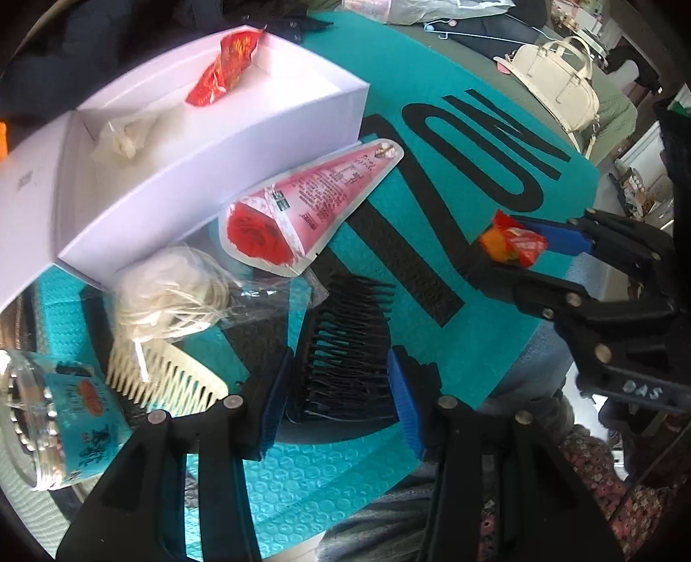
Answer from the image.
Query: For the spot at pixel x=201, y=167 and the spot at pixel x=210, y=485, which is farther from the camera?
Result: The spot at pixel x=201, y=167, by depth.
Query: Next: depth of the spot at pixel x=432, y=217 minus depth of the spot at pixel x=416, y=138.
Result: My estimate is -3.4 cm.
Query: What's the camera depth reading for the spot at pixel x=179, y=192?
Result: Around 13.0 cm.
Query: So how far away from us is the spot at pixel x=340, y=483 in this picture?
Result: About 12.3 cm from the camera.
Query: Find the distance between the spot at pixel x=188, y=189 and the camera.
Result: 13.4 cm from the camera.
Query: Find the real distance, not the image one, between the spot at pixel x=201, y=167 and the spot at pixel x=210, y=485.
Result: Just about 15.0 cm.
